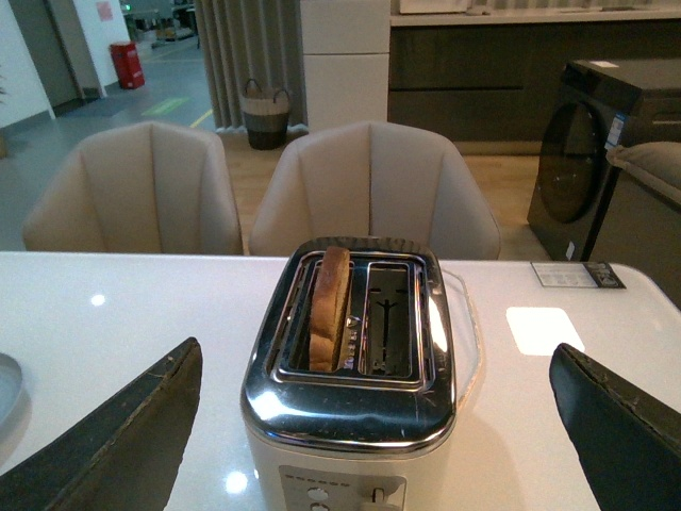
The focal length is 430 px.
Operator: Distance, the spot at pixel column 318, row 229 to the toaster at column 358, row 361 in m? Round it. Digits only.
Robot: 0.61
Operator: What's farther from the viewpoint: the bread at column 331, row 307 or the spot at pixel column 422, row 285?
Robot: spot at pixel column 422, row 285
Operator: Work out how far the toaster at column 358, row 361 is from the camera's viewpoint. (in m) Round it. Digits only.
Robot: 0.30
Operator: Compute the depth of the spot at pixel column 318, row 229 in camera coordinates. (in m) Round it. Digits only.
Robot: 0.89
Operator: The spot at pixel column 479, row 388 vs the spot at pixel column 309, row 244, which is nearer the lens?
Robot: spot at pixel column 309, row 244
